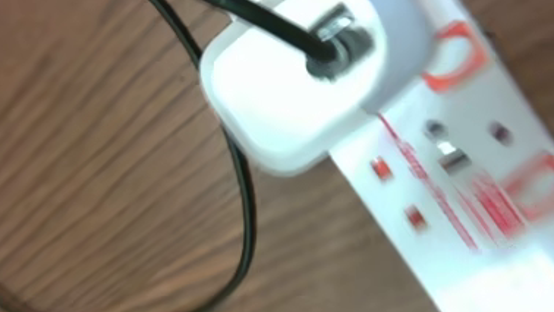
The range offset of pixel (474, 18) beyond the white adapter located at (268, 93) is 35 mm.
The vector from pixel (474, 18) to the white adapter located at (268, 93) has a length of 88 mm.
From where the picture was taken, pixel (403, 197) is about 176 mm away.
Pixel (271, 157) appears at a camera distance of 155 mm.
